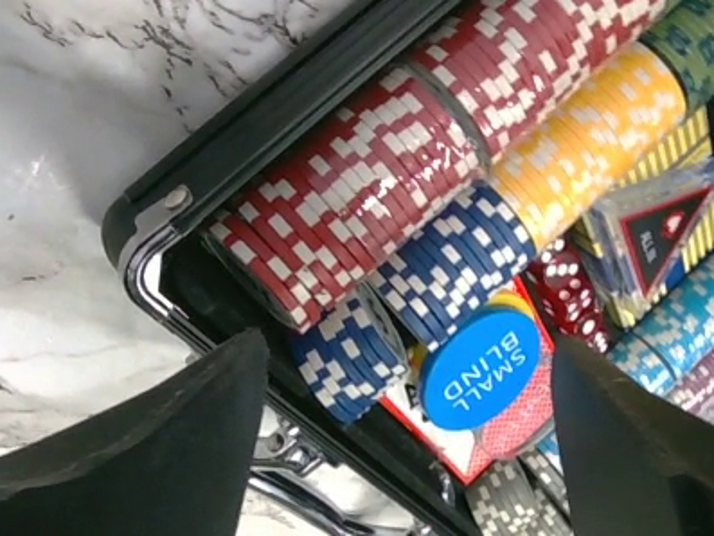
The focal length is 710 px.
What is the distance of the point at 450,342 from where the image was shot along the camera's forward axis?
227mm

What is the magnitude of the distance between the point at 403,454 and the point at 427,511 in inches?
1.66

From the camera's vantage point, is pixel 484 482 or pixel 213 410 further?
pixel 484 482

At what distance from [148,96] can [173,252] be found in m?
0.042

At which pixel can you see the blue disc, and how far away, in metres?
(484, 373), 0.243 metres

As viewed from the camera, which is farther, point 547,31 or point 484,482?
point 484,482

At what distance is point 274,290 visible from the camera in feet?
0.567

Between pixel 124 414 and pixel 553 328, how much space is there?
21.4cm

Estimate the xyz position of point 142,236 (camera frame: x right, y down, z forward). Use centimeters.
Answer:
(-4.8, -0.7, 16.5)

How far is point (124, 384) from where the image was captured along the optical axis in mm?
223

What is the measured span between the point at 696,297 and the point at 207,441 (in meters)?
0.267

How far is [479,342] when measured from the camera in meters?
0.234

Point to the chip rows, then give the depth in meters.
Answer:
[461, 121], 0.175 meters

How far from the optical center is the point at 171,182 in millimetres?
174

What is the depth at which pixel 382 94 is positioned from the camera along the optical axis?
0.574 feet

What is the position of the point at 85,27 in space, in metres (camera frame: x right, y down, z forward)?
(-0.062, -0.055, 0.168)

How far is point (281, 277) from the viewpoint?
0.172m

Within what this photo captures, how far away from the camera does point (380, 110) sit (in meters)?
0.173

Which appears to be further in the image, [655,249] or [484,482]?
[484,482]

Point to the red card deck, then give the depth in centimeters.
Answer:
[479, 450], 29.0 centimeters
